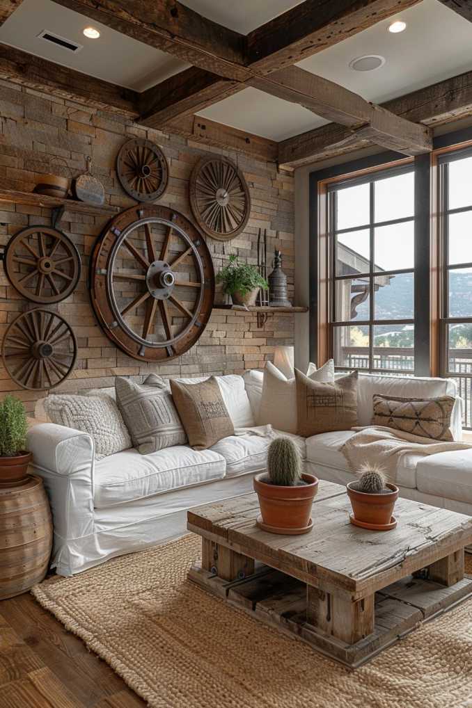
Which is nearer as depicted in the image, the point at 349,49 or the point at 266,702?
the point at 266,702

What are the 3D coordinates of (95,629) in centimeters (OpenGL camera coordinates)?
(-54, -105, -211)

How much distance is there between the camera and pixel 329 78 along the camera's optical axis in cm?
365

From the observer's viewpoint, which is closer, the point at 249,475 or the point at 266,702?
the point at 266,702

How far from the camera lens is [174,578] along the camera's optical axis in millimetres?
2553

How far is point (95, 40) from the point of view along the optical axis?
3141 mm

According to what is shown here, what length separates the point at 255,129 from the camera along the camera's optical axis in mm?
4527

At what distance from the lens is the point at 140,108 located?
382cm

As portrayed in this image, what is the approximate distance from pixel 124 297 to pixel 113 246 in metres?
0.36

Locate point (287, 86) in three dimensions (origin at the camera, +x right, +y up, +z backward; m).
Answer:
(0.29, 1.53, -3.17)

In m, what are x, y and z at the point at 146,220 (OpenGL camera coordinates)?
(-0.64, 0.96, -3.98)

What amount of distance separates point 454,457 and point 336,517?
0.95 m

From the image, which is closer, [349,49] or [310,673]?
[310,673]

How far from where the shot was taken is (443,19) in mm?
2963

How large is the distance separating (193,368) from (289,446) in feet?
7.43

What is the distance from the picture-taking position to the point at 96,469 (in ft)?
9.27

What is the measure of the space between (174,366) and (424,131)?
2.52 metres

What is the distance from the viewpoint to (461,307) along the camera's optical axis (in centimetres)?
409

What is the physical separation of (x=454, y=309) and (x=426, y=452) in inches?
58.6

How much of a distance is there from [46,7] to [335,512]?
2847mm

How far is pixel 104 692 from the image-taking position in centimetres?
178

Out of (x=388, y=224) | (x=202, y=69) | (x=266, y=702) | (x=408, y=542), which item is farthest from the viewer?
(x=388, y=224)

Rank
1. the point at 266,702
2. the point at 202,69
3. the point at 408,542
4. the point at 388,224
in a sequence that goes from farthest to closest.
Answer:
the point at 388,224, the point at 202,69, the point at 408,542, the point at 266,702
